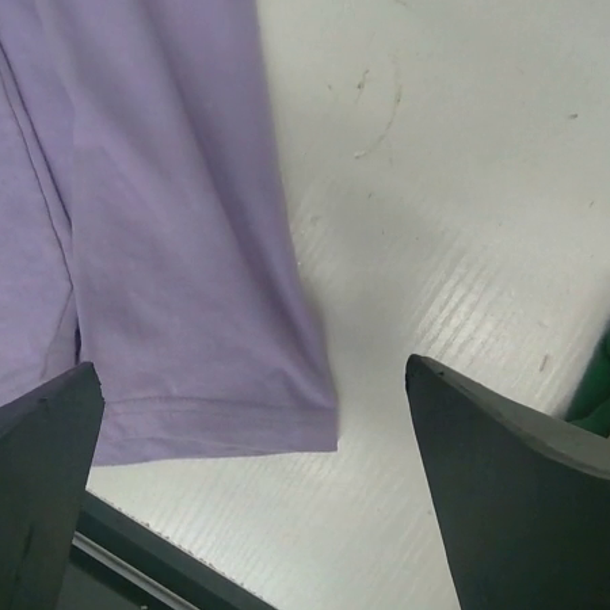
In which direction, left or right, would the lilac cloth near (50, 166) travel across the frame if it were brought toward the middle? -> Right.
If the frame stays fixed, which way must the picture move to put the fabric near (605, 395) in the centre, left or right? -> Left.
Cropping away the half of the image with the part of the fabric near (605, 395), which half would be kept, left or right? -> Left.
